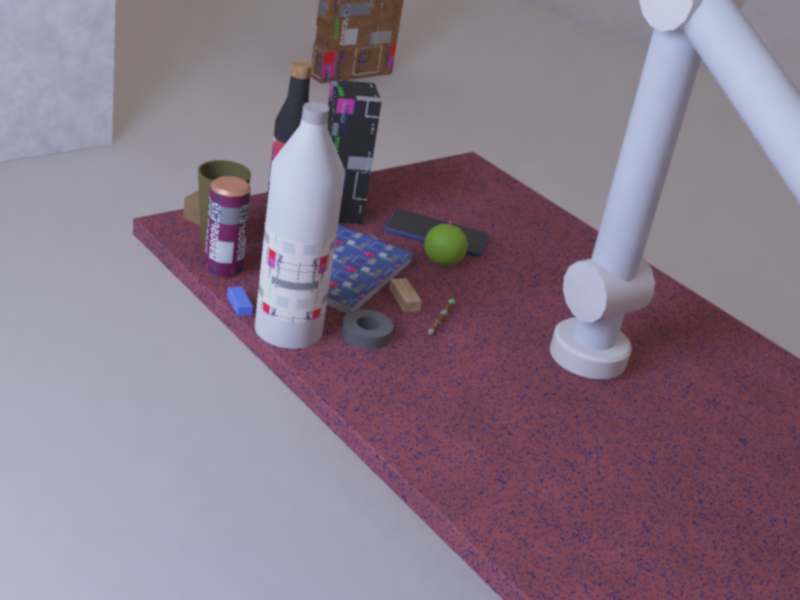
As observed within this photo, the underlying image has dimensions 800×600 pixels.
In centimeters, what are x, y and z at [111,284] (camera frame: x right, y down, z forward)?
(-69.3, -3.7, 269.7)

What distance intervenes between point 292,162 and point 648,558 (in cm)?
59.6

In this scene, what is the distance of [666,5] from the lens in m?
1.238

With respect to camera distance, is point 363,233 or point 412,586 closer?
point 363,233

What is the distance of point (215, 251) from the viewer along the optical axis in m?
1.520

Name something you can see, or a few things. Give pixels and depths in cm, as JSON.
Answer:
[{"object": "pen", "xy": [441, 317], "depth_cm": 153.1}, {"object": "phone", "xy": [422, 225], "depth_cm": 175.1}]

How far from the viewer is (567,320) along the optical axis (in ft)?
5.000

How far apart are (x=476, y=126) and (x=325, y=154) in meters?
2.640

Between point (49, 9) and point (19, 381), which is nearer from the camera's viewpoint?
point (19, 381)

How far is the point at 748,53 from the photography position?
1.175 m

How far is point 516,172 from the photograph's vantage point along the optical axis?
3617 millimetres

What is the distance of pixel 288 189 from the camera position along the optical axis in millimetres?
1315

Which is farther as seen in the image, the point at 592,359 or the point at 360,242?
the point at 360,242

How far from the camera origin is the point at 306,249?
53.28 inches

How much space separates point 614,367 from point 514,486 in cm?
28.0

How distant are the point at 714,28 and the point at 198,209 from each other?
79.1 centimetres

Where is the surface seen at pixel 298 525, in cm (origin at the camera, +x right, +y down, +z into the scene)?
(-19.0, 42.3, 210.4)

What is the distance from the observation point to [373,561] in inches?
80.94
